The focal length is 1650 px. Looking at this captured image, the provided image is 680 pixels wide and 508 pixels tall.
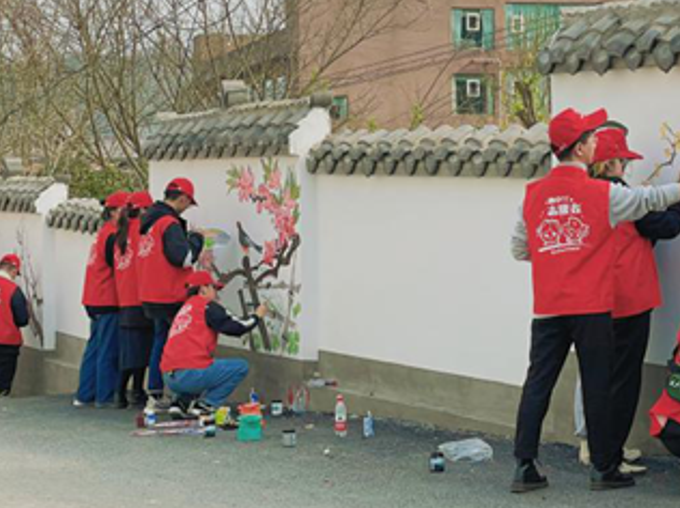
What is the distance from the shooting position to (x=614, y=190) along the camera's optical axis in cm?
839

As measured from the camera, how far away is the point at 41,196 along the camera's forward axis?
18199 mm

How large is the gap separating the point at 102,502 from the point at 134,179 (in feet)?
51.1

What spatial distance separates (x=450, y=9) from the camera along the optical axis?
52.5 metres

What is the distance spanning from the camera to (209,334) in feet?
41.0

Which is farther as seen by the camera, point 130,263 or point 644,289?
point 130,263

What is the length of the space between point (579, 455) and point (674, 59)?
234 cm

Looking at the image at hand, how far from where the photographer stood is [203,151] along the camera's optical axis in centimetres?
1452

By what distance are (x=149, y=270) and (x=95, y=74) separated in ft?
35.3

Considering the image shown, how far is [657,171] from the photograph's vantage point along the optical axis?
9.43 metres

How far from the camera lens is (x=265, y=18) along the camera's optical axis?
2421 centimetres

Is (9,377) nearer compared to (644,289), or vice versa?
(644,289)

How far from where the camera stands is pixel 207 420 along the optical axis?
39.2ft

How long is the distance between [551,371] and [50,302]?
10.4 m

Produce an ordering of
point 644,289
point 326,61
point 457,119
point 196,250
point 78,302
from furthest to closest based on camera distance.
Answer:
point 457,119 > point 326,61 > point 78,302 > point 196,250 > point 644,289

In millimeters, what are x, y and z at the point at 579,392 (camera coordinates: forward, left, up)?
(9486, -1383, -801)

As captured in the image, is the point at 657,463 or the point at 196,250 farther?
the point at 196,250

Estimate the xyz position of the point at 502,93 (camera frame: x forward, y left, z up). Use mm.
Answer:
(41671, -4127, 4075)

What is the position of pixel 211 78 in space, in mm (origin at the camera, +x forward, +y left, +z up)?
(23612, 1825, 2505)

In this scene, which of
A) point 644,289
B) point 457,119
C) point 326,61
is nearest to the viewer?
point 644,289

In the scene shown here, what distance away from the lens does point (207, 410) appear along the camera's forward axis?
41.0ft

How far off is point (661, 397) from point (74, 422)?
6.15 metres

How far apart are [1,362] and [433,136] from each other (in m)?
8.29
